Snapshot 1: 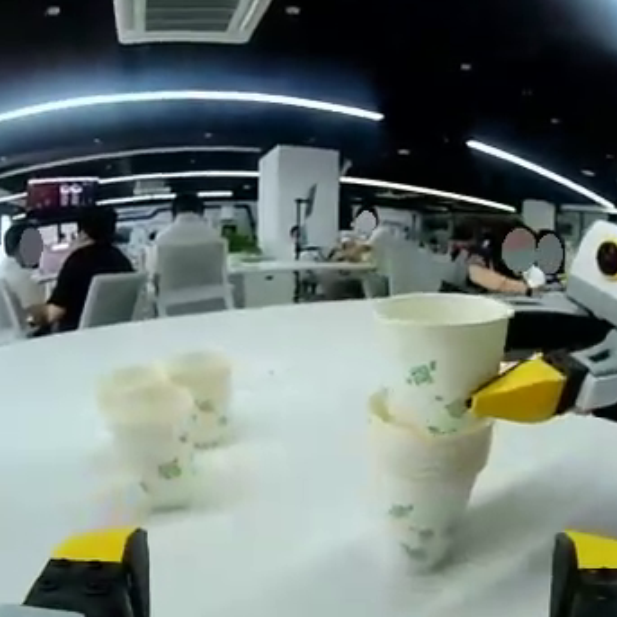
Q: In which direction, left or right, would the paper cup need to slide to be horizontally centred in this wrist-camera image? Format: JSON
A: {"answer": "left"}
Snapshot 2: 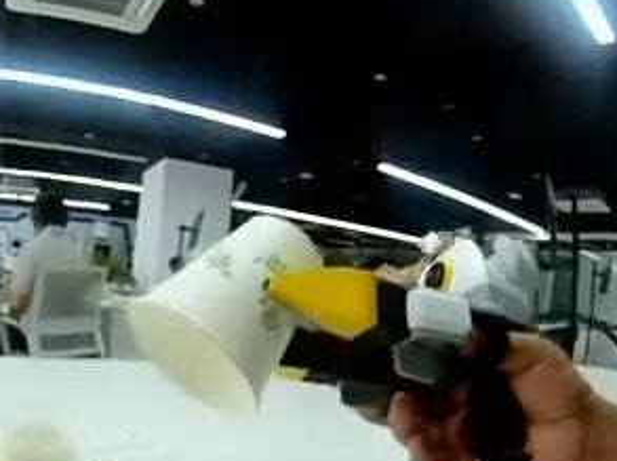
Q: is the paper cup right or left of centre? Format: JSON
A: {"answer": "left"}
